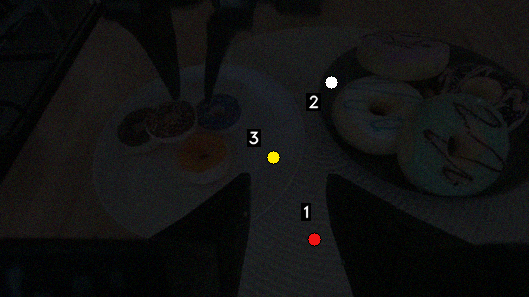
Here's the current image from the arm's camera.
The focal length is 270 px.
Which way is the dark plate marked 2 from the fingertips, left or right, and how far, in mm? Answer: 57 mm right, roughly.
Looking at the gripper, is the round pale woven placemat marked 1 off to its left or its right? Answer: From what I can see, right.
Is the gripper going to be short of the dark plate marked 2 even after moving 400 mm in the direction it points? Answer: No
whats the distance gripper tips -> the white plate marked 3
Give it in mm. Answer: I'd put it at 133 mm.
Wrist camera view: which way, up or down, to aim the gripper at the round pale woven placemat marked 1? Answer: I'd say down.
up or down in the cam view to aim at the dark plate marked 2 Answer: Looks like up.
